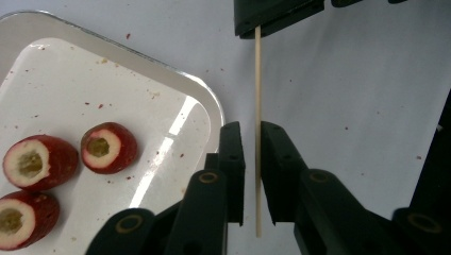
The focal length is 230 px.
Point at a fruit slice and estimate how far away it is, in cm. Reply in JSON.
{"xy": [42, 158], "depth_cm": 12.0}
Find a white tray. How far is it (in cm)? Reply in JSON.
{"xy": [80, 82], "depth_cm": 14.5}
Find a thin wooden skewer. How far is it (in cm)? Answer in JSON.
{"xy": [257, 29], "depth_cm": 10.7}
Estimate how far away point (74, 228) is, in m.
0.136
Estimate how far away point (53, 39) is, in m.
0.147
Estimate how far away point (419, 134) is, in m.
0.147
